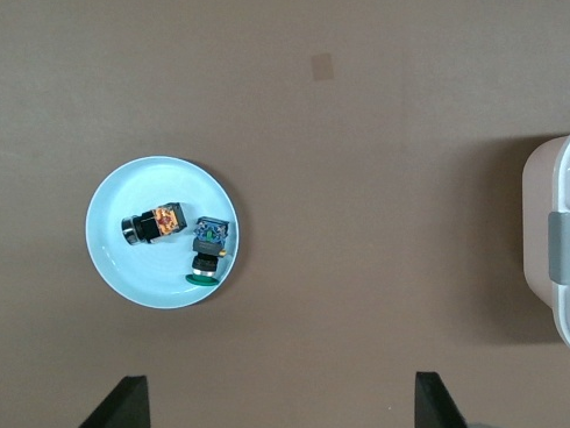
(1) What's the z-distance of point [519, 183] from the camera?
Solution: Roughly 20.4 in from the viewpoint.
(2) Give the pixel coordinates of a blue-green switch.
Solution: [208, 245]
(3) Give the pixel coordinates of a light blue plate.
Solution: [112, 265]
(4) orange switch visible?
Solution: Yes
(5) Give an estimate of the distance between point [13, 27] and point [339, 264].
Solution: It's about 19.0 in.
